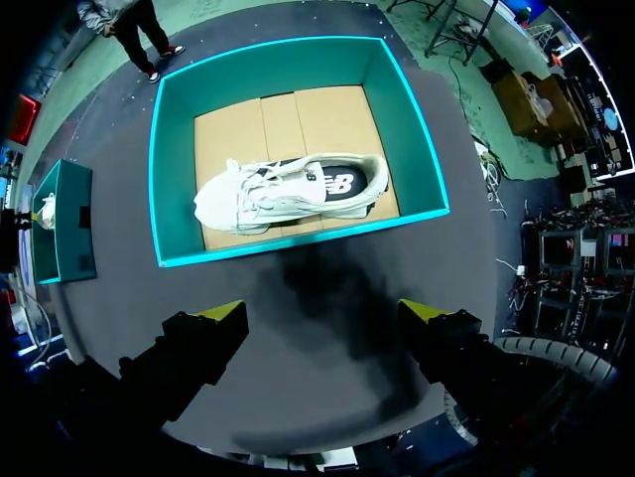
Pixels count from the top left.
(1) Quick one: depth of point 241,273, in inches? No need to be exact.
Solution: The camera is 13 inches from point 241,273.
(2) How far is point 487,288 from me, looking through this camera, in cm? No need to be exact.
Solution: About 39 centimetres from the camera.
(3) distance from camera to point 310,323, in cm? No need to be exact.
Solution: The camera is 35 centimetres from point 310,323.
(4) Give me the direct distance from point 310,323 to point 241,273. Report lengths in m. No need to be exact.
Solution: It comes to 0.15 metres.
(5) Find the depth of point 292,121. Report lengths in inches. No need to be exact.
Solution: Looks like 14 inches.
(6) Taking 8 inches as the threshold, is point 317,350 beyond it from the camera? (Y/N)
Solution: Y
